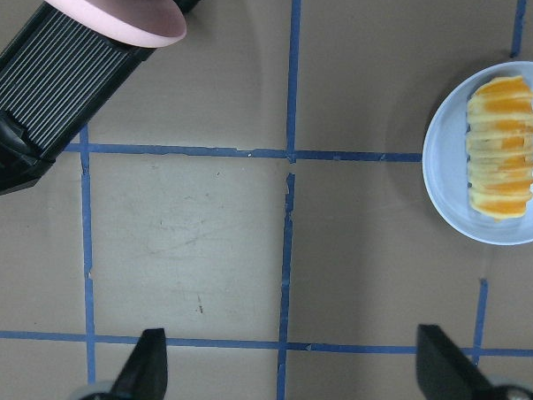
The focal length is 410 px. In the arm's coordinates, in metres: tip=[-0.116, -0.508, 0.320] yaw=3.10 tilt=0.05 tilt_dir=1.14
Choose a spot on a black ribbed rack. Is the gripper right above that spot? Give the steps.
Black ribbed rack: pixel (51, 91)
Where the gripper would land: (272, 195)
Gap right in the image ≈ -0.239 m
Gap up in the image ≈ 0.120 m
Image right, in the arm's axes = (cos(yaw), sin(yaw)) = (cos(3.10), sin(3.10)) = (-0.999, 0.042)
Image up, in the arm's axes = (-sin(yaw), cos(yaw)) = (-0.042, -0.999)
Move = gap right × image right + gap up × image up = -0.239 × (-0.999, 0.042) + 0.120 × (-0.042, -0.999) = (0.234, -0.130) m
Goal = tip + move = (-0.116, -0.508) + (0.234, -0.130) = (0.118, -0.638) m
Length of the move = √(0.234² + (-0.130)²) = 0.268 m
Lined up (within 0.02 m)? 0.268 ≥ 0.02, so no
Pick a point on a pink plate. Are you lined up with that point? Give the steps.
Pink plate: pixel (104, 2)
Where the gripper would land: (272, 195)
Gap right in the image ≈ -0.129 m
Gap up in the image ≈ 0.176 m
Image right, in the arm's axes = (cos(yaw), sin(yaw)) = (cos(3.10), sin(3.10)) = (-0.999, 0.042)
Image up, in the arm's axes = (-sin(yaw), cos(yaw)) = (-0.042, -0.999)
Move = gap right × image right + gap up × image up = -0.129 × (-0.999, 0.042) + 0.176 × (-0.042, -0.999) = (0.121, -0.181) m
Goal = tip + move = (-0.116, -0.508) + (0.121, -0.181) = (0.005, -0.689) m
Length of the move = √(0.121² + (-0.181)²) = 0.218 m
Lined up (within 0.02 m)? 0.218 ≥ 0.02, so no
